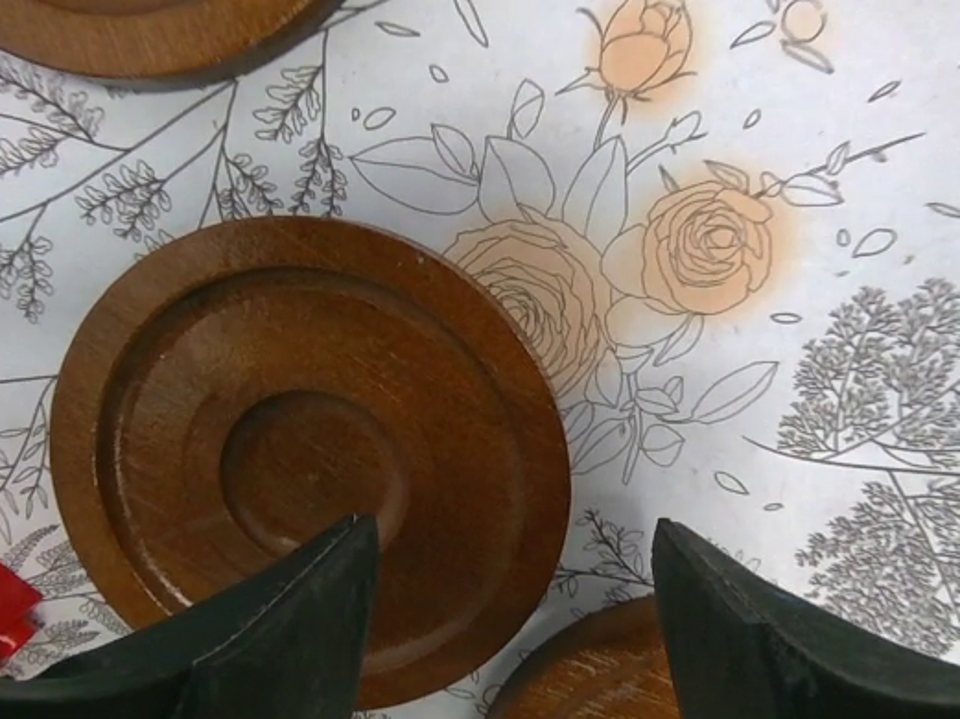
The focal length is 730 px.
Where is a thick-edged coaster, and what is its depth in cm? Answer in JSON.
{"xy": [280, 377], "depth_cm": 14.7}
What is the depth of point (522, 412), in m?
0.146
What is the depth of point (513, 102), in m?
0.138
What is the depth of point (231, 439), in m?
0.151
